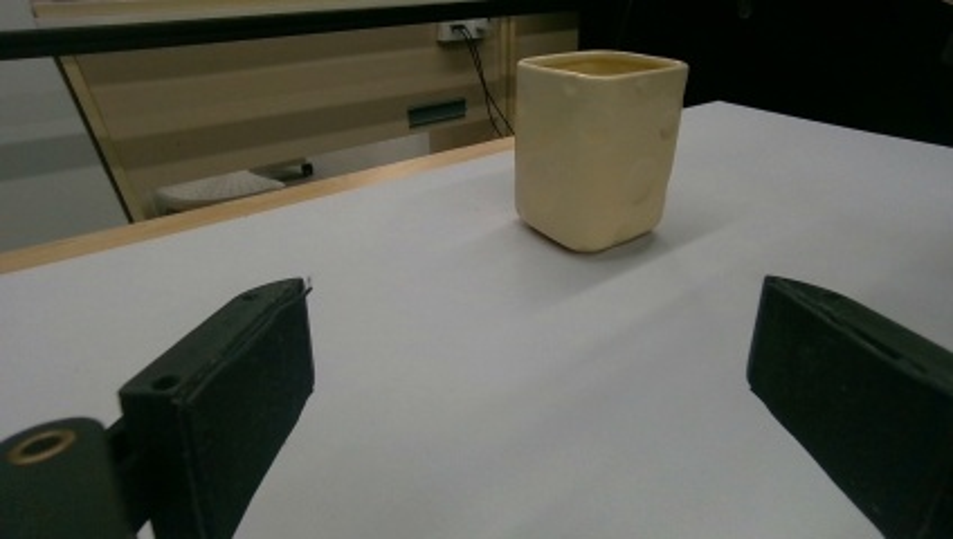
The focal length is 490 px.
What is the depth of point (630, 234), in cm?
31.8
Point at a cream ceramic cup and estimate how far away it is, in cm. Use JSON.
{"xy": [596, 95], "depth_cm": 25.7}
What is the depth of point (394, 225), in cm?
35.9
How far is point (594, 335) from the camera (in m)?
0.248
